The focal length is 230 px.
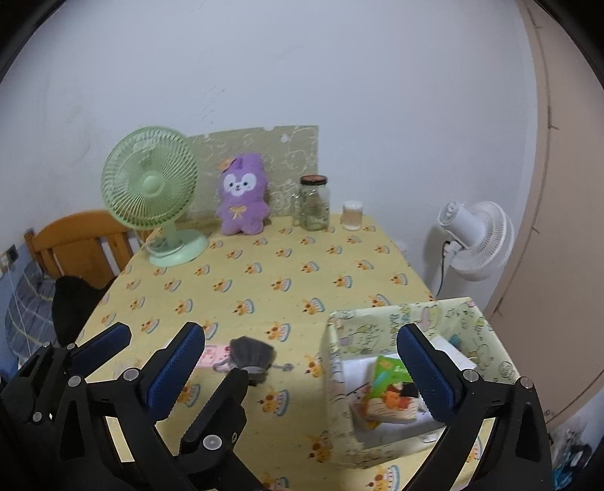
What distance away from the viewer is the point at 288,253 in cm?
53.0

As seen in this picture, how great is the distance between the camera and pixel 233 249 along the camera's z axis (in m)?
0.556

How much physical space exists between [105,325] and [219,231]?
0.408 m

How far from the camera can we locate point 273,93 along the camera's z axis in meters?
0.517

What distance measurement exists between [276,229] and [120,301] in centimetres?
44.6

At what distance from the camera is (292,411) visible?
0.232m

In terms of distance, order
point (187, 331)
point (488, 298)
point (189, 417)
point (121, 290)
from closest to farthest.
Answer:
point (187, 331), point (189, 417), point (121, 290), point (488, 298)

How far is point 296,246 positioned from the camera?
0.556 meters

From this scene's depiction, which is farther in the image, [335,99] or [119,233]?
[119,233]

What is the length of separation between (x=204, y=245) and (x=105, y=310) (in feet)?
0.989

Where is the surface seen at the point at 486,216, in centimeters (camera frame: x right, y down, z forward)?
(61.8, -13.8, 57.8)

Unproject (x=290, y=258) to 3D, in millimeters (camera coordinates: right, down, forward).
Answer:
(-22, 0, 513)

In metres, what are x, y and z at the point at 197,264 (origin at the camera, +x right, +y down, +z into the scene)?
(-0.237, 0.013, 0.500)

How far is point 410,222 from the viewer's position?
0.762 m

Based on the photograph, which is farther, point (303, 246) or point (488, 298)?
point (488, 298)

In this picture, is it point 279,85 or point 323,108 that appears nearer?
point 279,85

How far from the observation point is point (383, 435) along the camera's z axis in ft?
0.612

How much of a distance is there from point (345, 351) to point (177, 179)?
1.390 feet

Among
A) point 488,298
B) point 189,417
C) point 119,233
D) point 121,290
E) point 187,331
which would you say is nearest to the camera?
point 187,331

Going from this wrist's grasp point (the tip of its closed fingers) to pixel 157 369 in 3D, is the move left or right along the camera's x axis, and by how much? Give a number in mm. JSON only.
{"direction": "left", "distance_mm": 54}

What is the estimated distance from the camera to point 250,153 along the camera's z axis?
0.591 meters

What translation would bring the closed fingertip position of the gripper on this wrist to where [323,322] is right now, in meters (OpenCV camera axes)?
(0.036, 0.063, 0.225)

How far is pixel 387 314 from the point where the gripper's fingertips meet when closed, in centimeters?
14.7

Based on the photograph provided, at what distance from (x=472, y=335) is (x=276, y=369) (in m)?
0.258

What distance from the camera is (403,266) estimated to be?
47.3 centimetres

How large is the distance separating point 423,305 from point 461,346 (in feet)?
0.298

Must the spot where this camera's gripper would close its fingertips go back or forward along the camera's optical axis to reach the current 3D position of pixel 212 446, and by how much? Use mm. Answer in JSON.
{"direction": "back", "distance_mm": 79}
